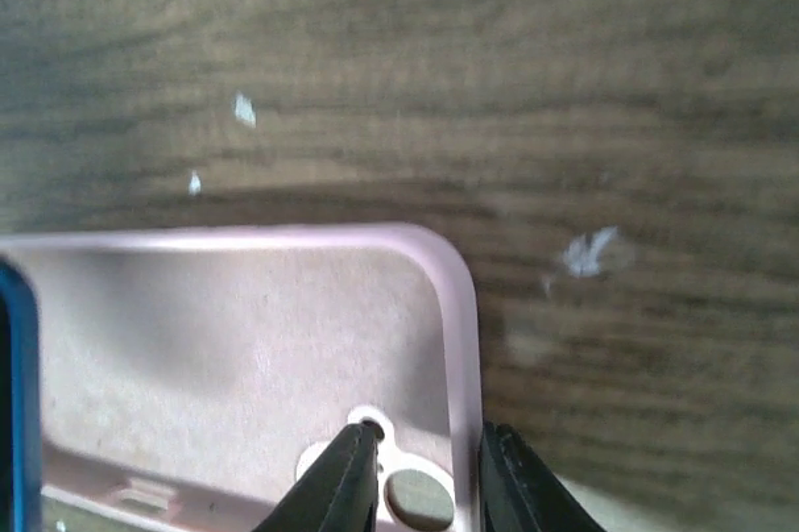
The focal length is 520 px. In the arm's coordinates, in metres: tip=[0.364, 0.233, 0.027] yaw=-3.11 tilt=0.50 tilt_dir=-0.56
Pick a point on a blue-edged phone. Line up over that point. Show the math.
Blue-edged phone: at (19, 310)
Spot straight below the gripper: (444, 436)
Error right in the picture ≈ -0.070 m
Error up in the picture ≈ 0.026 m
Picture right, in the arm's axes = (cos(yaw), sin(yaw)) = (cos(-3.11), sin(-3.11)) = (-1.000, -0.032)
Picture up, in the arm's axes = (-sin(yaw), cos(yaw)) = (0.032, -1.000)
Move = error right * picture right + error up * picture up = -0.070 * (-1.000, -0.032) + 0.026 * (0.032, -1.000) = (0.071, -0.024) m
New position = tip + move = (0.364, 0.233) + (0.071, -0.024) = (0.435, 0.209) m
Length of the move = sqrt(0.071^2 + (-0.024)^2) = 0.075 m
Already lined up (within 0.02 m)? 0.075 >= 0.02, so no
